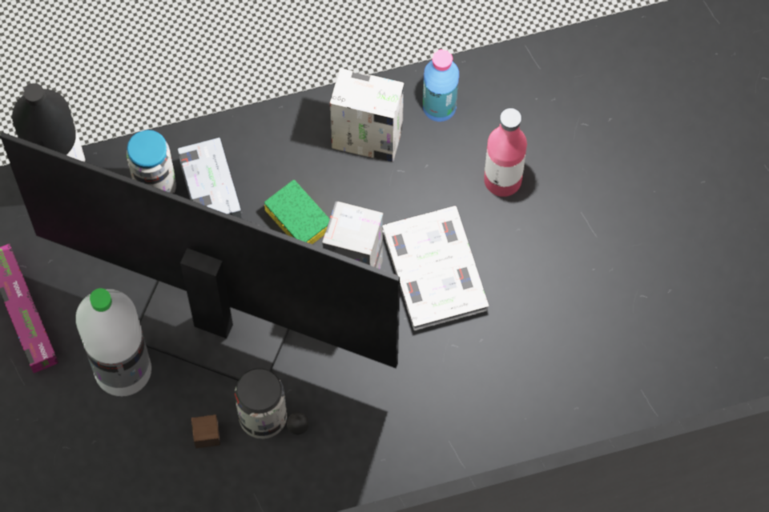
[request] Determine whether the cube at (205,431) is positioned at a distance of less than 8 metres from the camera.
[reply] Yes
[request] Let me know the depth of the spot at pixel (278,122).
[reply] Approx. 3.67 metres
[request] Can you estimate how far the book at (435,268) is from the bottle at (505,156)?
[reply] Approx. 0.21 metres
